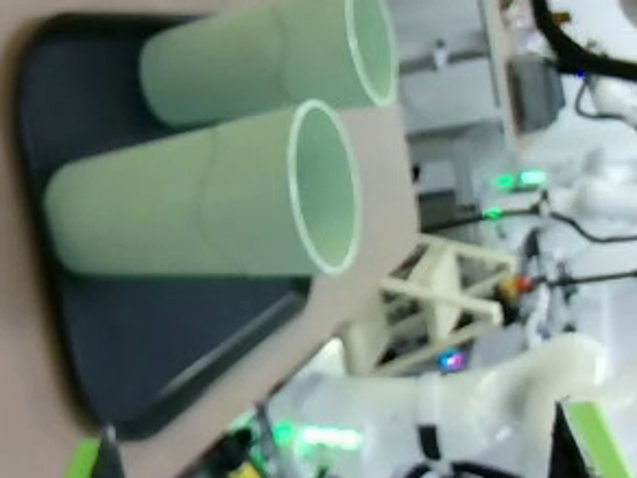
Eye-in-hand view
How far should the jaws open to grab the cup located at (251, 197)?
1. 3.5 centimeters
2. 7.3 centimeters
2.

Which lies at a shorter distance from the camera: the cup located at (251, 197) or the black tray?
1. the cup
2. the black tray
1.

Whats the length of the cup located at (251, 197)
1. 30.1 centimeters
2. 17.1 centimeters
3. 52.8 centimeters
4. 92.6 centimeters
2.

